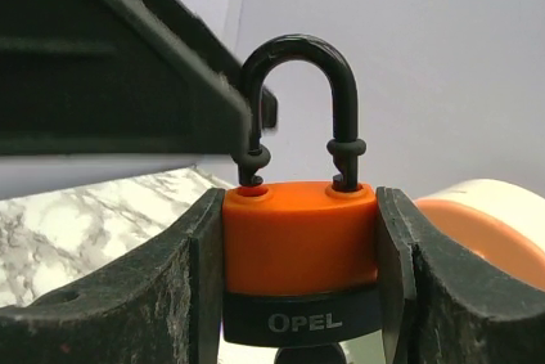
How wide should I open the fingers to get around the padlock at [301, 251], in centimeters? Around 3.9 centimeters.
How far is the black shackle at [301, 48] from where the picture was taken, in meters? Around 0.129 meters.
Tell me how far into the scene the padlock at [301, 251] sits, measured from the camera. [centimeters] Around 13.1 centimeters.
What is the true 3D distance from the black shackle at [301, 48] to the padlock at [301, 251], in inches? Around 2.1 inches.
